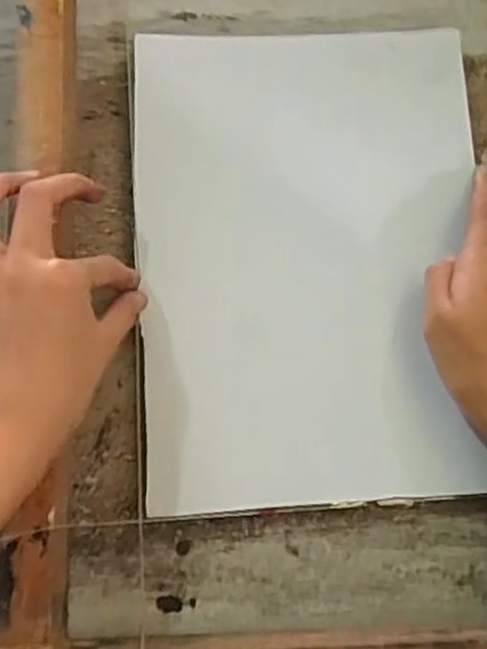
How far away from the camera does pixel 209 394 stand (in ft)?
1.27

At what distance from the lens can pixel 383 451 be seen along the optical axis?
38.1cm

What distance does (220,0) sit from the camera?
1.480 feet

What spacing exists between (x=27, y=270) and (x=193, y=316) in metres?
0.10

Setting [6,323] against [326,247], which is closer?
[6,323]

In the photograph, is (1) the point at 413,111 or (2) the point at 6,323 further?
(1) the point at 413,111

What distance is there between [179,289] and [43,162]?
0.322ft

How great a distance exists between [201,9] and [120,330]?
0.22 m

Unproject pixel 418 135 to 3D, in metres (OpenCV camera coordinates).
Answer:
(0.103, -0.112, 0.423)

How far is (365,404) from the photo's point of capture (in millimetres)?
389

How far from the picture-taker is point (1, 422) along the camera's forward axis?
302 millimetres

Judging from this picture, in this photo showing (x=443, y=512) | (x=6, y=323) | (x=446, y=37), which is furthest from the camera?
(x=446, y=37)

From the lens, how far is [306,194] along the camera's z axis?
0.42 m

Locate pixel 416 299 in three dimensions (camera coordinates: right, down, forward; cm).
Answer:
(9.5, -1.4, 39.9)

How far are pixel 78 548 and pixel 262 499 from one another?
3.86 inches

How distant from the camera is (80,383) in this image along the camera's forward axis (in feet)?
1.07

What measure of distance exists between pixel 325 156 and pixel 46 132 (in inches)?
6.25

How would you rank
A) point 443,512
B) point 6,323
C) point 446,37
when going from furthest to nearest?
point 446,37 > point 443,512 > point 6,323

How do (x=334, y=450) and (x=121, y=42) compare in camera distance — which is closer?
(x=334, y=450)

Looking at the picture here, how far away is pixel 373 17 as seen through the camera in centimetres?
45.8

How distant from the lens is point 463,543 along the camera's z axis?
0.39 m

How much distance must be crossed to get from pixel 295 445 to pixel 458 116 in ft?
0.70

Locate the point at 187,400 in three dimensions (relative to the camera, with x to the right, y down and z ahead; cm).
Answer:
(-3.0, 4.0, 38.5)
